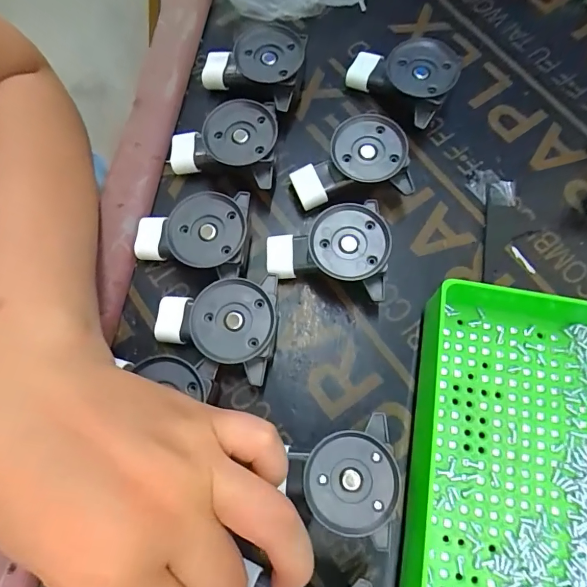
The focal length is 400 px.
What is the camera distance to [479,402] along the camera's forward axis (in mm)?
204

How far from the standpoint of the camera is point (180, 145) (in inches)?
9.63

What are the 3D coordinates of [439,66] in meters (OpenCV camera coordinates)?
(0.089, -0.139, 0.246)

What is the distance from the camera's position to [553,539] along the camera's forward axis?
0.18 m

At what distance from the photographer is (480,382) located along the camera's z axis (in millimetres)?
207

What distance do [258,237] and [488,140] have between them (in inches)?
6.47

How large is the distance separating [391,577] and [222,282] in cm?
16.6

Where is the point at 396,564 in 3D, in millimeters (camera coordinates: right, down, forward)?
(50, 131, 195)

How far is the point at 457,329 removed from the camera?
0.708ft

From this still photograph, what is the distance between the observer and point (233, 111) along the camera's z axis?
0.24m

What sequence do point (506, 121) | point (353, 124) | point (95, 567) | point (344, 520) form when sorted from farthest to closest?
point (506, 121), point (353, 124), point (344, 520), point (95, 567)

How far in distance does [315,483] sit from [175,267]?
0.461 feet

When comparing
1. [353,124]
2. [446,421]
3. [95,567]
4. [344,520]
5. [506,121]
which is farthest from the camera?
[506,121]

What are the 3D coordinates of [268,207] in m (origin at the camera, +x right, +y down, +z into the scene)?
(-0.015, -0.054, 0.251)

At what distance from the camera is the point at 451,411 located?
20.3 cm

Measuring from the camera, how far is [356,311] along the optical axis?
233 millimetres

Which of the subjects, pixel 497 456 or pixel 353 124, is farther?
pixel 353 124

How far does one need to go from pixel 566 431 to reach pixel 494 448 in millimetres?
37

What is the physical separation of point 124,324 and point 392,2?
290 millimetres

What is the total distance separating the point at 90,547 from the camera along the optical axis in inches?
4.46

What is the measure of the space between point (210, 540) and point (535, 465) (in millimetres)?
157

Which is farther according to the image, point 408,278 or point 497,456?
point 408,278

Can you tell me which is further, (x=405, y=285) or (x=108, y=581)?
(x=405, y=285)
